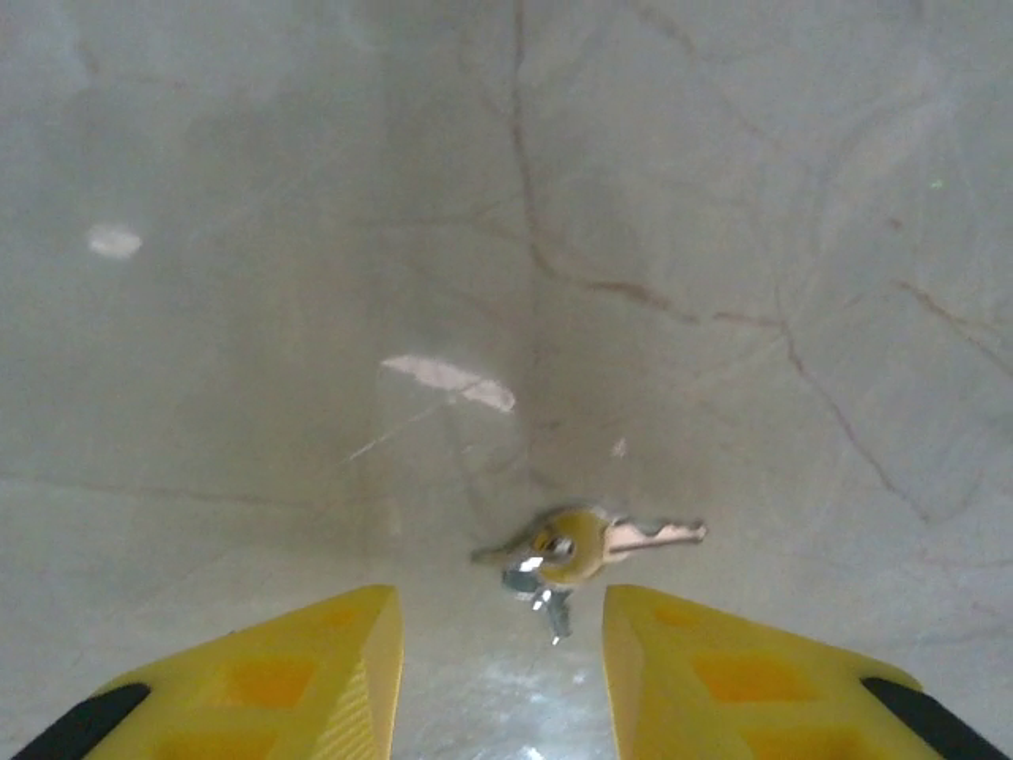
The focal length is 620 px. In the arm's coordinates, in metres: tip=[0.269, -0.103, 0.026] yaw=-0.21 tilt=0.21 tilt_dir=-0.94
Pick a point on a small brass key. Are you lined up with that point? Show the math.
Small brass key: at (580, 547)
Where the gripper would land: (490, 555)
Error right in the image ≈ 0.014 m
Error up in the image ≈ 0.000 m
Image right, in the arm's axes = (cos(yaw), sin(yaw)) = (cos(-0.21), sin(-0.21)) = (0.978, -0.208)
Image up, in the arm's axes = (-sin(yaw), cos(yaw)) = (0.208, 0.978)
Move = error right × image right + error up × image up = 0.014 × (0.978, -0.208) + 0.000 × (0.208, 0.978) = (0.014, -0.003) m
New position = tip + move = (0.269, -0.103) + (0.014, -0.003) = (0.283, -0.106) m
Distance to move = √(0.014² + (-0.003)²) = 0.014 m
Lined up (within 0.02 m)? 0.014 < 0.02, so yes
